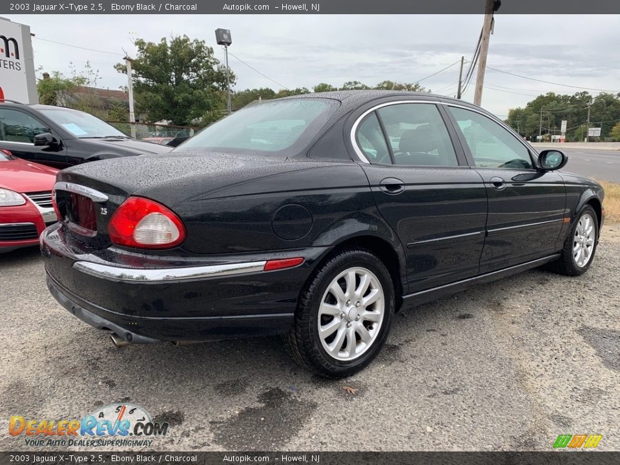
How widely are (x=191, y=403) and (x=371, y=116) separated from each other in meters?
1.88

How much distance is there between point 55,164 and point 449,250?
524 centimetres

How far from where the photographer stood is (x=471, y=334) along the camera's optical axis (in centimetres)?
311

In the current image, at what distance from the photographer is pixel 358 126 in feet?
8.68

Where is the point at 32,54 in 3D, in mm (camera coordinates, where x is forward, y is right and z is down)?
(12477, -7609, -4881)

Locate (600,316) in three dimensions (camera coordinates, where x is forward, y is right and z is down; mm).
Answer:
(3449, 2202, 634)

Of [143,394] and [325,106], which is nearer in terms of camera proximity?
[143,394]

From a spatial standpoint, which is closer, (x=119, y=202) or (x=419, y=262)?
(x=119, y=202)

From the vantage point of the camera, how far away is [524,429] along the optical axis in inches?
82.6

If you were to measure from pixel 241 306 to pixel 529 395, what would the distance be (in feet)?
5.18

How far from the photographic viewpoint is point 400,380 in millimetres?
2500

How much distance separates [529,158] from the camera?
12.5ft

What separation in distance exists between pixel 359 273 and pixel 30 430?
1723mm

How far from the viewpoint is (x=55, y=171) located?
16.5 ft

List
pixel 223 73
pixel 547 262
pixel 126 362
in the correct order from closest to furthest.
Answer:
pixel 126 362 → pixel 547 262 → pixel 223 73

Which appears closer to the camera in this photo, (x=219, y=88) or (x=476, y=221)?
(x=476, y=221)

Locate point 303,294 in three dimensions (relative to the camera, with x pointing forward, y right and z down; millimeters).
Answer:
(2270, -31, 311)

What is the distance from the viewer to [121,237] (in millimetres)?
2057

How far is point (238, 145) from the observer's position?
2.69 m

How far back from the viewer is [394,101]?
2955 mm

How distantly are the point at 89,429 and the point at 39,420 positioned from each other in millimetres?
260

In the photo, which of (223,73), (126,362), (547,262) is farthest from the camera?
(223,73)

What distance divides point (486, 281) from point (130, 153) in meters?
4.43
